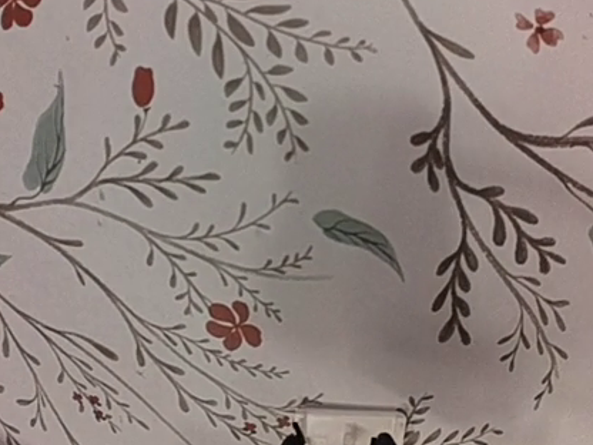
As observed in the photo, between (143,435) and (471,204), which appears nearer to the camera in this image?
(471,204)

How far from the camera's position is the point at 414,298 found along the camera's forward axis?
0.369 ft

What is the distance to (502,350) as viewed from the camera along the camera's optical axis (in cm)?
11.3

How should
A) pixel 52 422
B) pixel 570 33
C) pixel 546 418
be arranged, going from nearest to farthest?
pixel 570 33, pixel 546 418, pixel 52 422

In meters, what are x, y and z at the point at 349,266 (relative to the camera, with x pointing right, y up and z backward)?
(0.012, -0.010, -0.113)

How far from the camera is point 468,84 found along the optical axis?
0.326 ft

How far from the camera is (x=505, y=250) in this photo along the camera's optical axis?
4.20 inches

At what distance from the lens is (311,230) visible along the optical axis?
112 mm

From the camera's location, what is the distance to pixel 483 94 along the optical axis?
9.9 centimetres

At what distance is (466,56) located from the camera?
9.8cm

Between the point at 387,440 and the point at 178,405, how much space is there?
6.6cm

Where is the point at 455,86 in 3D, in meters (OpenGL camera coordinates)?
(0.035, 0.030, -0.100)

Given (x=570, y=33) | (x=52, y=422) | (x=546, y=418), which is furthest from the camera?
(x=52, y=422)

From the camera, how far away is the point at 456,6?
0.313 feet

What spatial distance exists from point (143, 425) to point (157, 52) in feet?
0.342

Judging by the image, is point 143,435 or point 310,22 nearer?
point 310,22

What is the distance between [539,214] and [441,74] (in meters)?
0.040

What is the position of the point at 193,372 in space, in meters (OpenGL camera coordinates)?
(-0.028, -0.040, -0.125)

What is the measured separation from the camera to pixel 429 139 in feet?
0.339

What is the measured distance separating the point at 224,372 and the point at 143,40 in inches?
3.38

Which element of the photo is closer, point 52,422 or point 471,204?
point 471,204

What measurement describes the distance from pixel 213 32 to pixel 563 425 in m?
0.139

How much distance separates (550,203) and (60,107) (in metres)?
0.123
